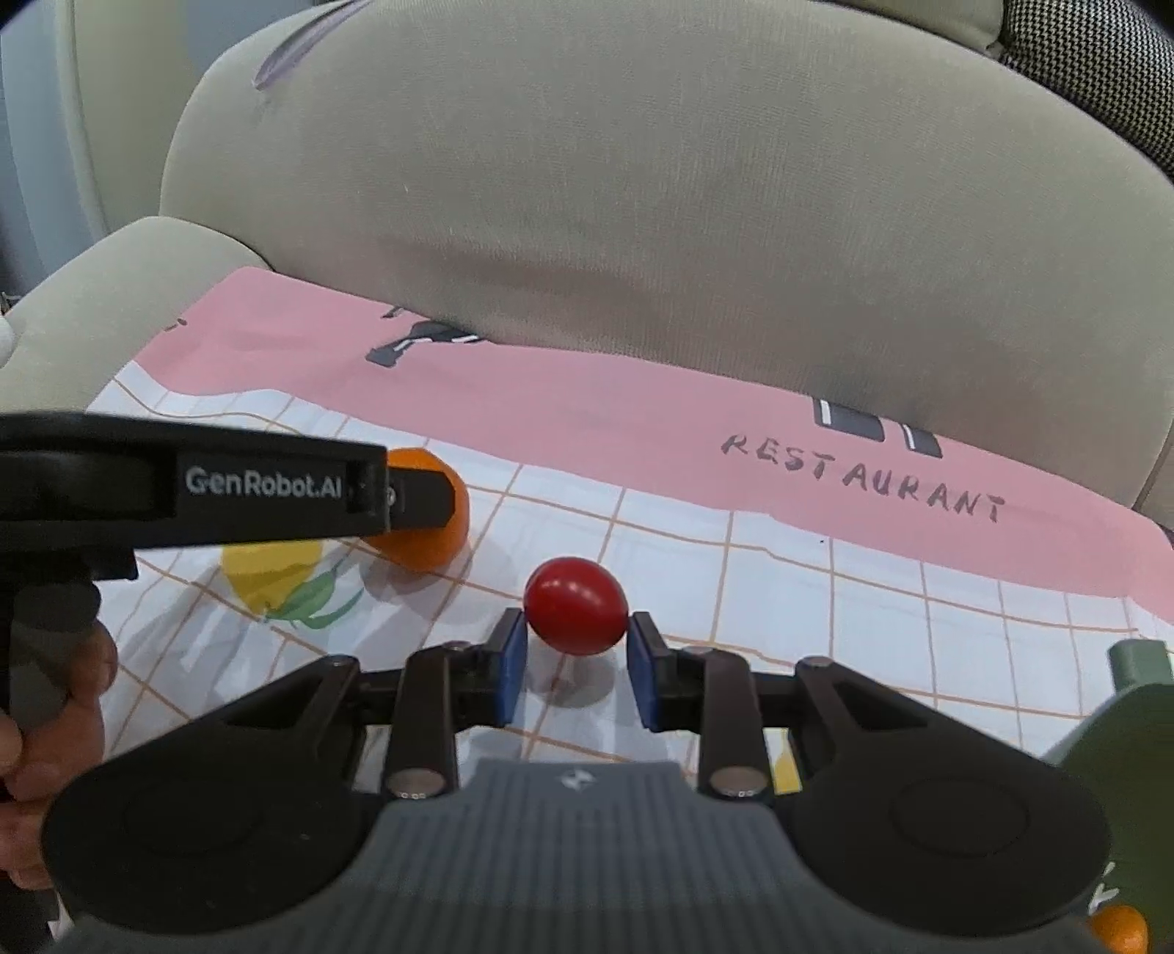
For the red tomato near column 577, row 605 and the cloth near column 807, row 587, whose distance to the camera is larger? the cloth
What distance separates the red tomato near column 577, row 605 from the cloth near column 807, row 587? 11.8 centimetres
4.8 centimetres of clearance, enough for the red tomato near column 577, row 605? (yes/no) yes
